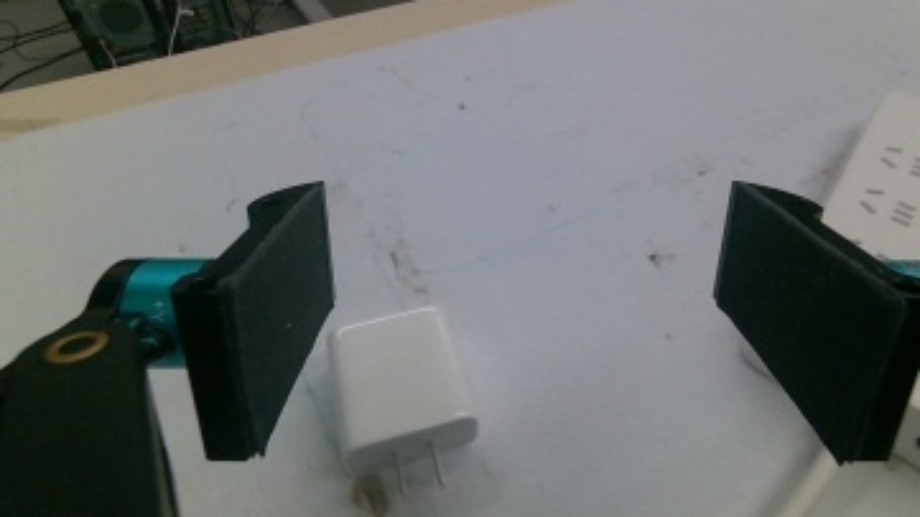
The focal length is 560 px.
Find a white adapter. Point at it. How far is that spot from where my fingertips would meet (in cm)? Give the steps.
Where the fingertips would meet: at (526, 221), depth ≈ 11.2 cm
White adapter: at (406, 418), depth ≈ 18.5 cm
Forward = object depth − fingertip depth = 18.5 − 11.2 = 7.3 cm
Right of the fingertips ≈ -3.4 cm
Down from the fingertips ≈ 6.8 cm
Total distance = √(forward² + right² + down²) = √(7.3² + (-3.4)² + 6.8²) = 10.5 cm
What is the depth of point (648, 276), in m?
0.266
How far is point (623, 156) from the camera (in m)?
0.326
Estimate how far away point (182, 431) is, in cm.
20.8
